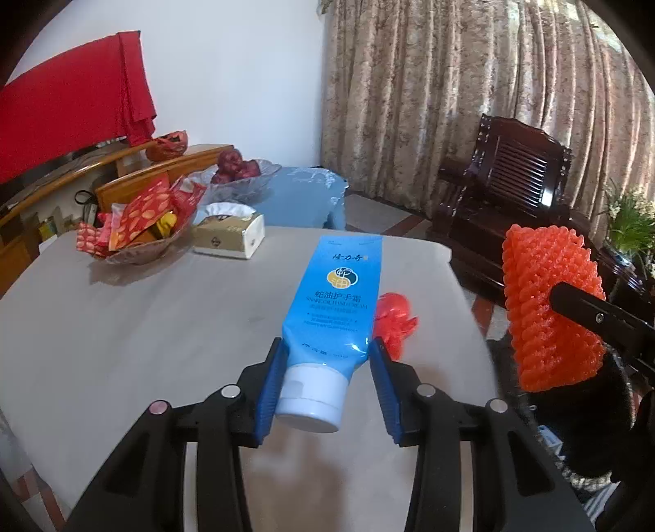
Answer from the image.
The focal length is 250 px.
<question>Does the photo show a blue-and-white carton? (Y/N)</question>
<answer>N</answer>
<question>Can you see the blue hand cream tube? (Y/N)</question>
<answer>Y</answer>
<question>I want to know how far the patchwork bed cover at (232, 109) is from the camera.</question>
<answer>I can't spot any patchwork bed cover.</answer>
